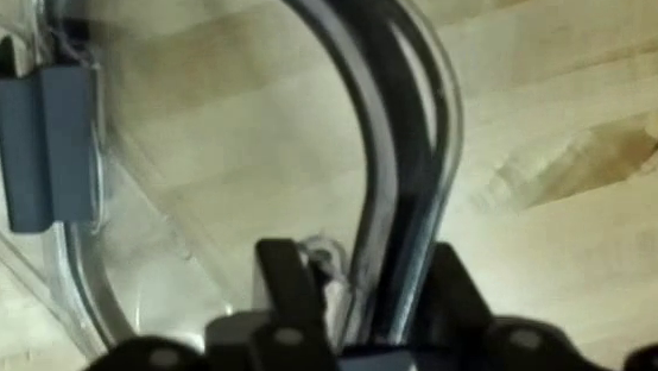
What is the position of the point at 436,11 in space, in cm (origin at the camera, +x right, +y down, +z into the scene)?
(3.0, -4.9, 25.6)

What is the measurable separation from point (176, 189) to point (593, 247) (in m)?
0.152

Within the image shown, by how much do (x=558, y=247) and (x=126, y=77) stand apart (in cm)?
16.7

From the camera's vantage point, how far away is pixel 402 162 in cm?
15.1

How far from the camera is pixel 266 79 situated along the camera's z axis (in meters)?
0.255

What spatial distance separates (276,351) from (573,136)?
19.3cm

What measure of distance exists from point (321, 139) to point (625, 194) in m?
0.112

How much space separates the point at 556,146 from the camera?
0.294 meters

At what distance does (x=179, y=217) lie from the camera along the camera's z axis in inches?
11.08

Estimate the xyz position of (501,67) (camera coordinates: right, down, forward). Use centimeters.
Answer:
(5.1, -3.5, 27.2)

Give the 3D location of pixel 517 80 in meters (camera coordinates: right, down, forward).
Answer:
(0.056, -0.032, 0.275)

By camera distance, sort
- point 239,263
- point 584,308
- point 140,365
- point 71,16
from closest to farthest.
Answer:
1. point 140,365
2. point 71,16
3. point 239,263
4. point 584,308

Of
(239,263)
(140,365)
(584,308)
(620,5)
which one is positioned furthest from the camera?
(584,308)

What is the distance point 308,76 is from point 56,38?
0.073m

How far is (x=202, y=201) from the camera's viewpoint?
0.278 metres

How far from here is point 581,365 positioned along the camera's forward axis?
12.8 centimetres

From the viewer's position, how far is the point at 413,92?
0.148m

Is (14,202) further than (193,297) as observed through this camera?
No

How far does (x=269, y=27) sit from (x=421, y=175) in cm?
10.8

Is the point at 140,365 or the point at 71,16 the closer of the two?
the point at 140,365

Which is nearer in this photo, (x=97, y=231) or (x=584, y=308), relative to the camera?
(x=97, y=231)

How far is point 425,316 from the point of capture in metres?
0.163

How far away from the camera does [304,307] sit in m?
0.139
